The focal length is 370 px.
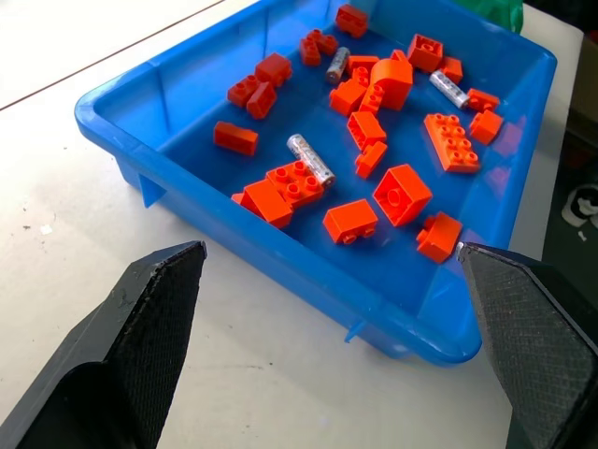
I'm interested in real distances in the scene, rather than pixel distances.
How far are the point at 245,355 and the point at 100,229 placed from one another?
4.49 inches

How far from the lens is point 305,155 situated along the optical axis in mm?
261

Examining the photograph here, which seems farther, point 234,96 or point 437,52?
point 437,52

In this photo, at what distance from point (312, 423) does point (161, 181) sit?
0.466 ft

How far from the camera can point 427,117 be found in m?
0.327

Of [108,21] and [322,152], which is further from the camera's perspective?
[108,21]

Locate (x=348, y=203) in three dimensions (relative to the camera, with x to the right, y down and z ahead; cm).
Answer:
(3.5, -1.6, 26.1)

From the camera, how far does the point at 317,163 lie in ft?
0.845

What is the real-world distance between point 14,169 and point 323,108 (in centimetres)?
22.5

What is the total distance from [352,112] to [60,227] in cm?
23.3

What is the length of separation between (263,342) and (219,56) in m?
0.196

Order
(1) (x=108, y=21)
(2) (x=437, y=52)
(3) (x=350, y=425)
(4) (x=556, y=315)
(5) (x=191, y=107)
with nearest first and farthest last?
(4) (x=556, y=315)
(3) (x=350, y=425)
(5) (x=191, y=107)
(1) (x=108, y=21)
(2) (x=437, y=52)

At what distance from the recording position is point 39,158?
23.4 centimetres

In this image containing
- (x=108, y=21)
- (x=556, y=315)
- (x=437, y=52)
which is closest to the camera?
(x=556, y=315)

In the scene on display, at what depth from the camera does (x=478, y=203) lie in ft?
0.860

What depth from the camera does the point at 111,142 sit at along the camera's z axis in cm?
18.2

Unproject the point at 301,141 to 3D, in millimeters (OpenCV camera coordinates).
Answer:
(2, -61, 266)

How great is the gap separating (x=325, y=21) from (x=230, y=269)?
297 mm

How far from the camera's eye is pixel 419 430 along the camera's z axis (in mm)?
193

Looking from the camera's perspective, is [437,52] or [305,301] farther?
[437,52]

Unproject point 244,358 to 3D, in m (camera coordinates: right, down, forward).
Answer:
(-0.029, 0.070, 0.194)

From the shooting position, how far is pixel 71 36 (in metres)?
0.298

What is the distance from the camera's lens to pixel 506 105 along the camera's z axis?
37.5cm
